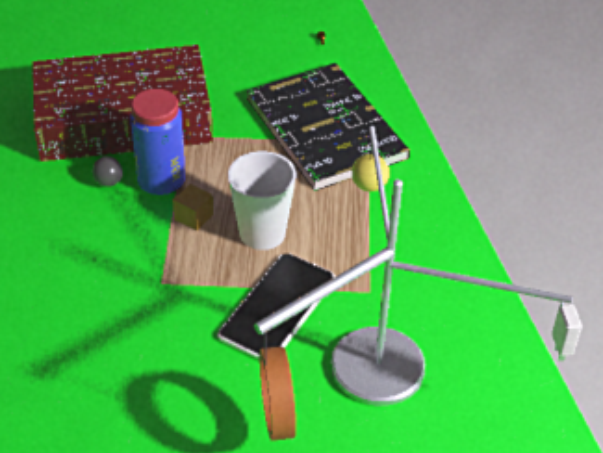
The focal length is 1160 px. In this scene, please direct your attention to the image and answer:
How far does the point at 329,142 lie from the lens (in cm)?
156.6

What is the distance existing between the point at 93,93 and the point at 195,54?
0.160m

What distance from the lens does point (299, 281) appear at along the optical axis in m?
1.402

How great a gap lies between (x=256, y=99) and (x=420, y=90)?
51.55 inches

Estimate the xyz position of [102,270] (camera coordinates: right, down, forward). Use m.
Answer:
(-0.245, 0.054, 1.420)

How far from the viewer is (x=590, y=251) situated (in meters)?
2.506

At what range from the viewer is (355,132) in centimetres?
158.0

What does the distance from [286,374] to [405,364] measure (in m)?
0.207

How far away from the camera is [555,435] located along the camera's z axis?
1266mm

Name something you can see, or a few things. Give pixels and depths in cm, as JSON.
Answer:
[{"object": "plug", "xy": [566, 331], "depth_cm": 113.0}, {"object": "block", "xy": [193, 207], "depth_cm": 144.7}, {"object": "book", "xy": [323, 123], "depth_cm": 159.2}, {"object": "cup", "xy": [262, 214], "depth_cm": 139.0}]

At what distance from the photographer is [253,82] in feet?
5.508

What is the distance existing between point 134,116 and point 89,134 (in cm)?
13.1

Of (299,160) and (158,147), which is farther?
(299,160)

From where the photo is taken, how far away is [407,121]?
162.4 cm

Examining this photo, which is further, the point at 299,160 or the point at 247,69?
the point at 247,69

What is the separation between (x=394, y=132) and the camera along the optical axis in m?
1.581

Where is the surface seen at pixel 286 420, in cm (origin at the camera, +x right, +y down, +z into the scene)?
(-1.5, 19.2, 115.0)

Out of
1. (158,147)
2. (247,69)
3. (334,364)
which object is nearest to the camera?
(334,364)
